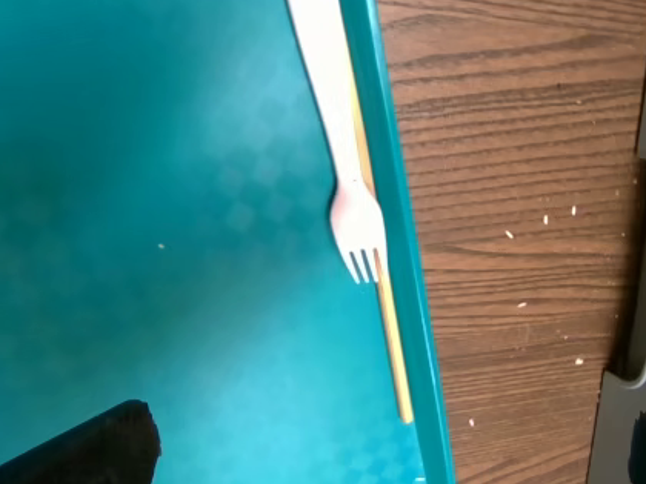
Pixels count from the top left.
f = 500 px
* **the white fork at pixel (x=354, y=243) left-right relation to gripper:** left
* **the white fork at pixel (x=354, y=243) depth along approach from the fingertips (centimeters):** 15.5
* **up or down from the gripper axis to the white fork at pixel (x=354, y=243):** down
